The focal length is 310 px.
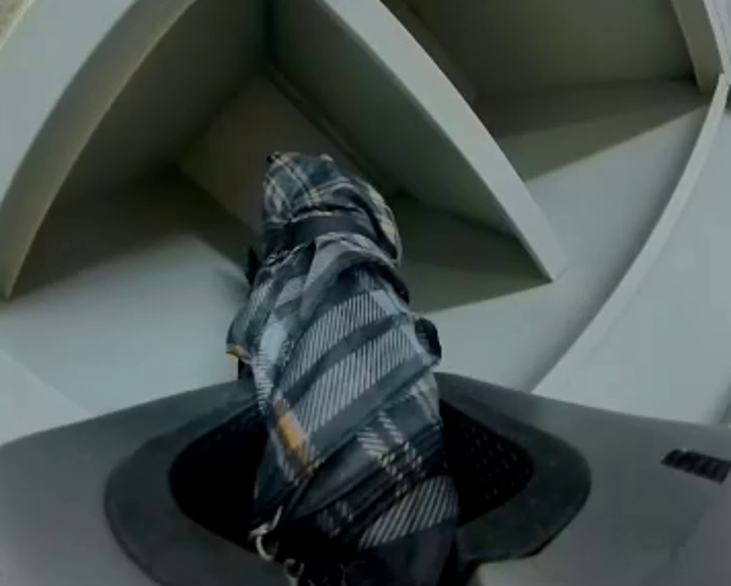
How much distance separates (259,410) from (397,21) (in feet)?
0.514

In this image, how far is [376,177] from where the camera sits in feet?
1.540

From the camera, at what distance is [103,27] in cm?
4.9

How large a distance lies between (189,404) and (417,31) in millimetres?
571

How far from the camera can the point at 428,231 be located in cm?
36.8

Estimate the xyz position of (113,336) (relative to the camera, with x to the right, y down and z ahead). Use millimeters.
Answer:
(-134, 29, 140)

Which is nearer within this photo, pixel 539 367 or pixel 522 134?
pixel 539 367

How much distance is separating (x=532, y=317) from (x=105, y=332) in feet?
0.889

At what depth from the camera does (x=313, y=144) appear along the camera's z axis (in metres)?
0.448

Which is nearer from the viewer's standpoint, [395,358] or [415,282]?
[395,358]

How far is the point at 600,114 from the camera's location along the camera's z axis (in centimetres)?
24.6

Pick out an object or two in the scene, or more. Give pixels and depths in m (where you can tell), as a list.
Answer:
- umbrella (337, 369): 0.076 m
- locker shelf (403, 101)

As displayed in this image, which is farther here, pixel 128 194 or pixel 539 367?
pixel 128 194

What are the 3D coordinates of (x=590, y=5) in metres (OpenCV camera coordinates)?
(0.214, -0.245, 0.172)

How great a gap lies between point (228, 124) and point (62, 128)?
40.6cm

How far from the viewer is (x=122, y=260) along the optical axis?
0.599ft

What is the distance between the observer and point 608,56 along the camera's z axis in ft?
0.681

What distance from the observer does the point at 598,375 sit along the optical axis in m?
0.170
